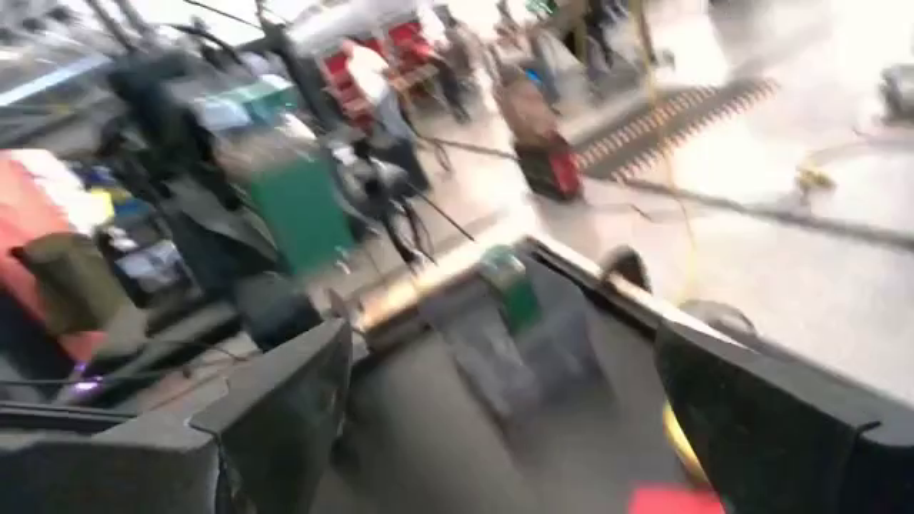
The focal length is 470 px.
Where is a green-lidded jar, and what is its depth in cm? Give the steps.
Location: (503, 270)
Edge pixels: (496, 295), (529, 279)
Apparent size = sqrt((529 - 496)**2 + (295 - 279)**2) = 37 px
Physical size ~ 4.4 cm
Depth = focal length * physical size / apparent size = 470 * 4.4 / 37 = 55.9 cm
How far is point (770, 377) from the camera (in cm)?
7.5
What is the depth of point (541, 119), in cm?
263.2
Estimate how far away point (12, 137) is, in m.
3.27
